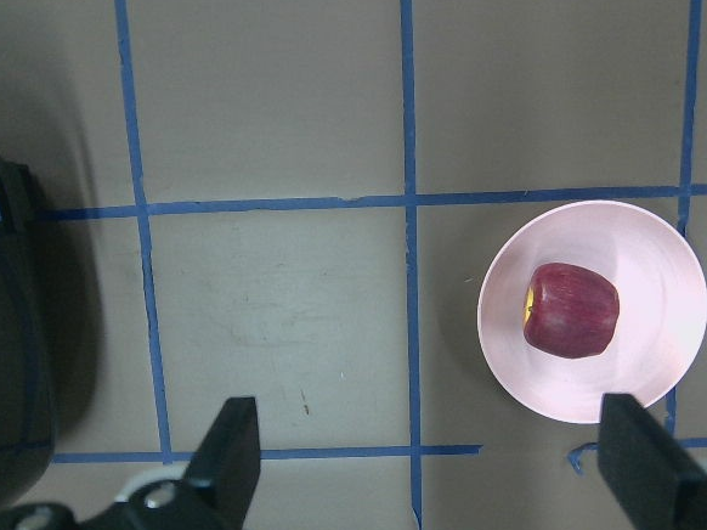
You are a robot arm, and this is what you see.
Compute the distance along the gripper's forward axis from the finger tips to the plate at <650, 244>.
345 mm
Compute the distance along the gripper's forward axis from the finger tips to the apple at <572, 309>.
278 mm
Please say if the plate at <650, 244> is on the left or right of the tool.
right
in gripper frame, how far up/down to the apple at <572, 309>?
down: 47 mm
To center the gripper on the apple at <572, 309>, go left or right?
right
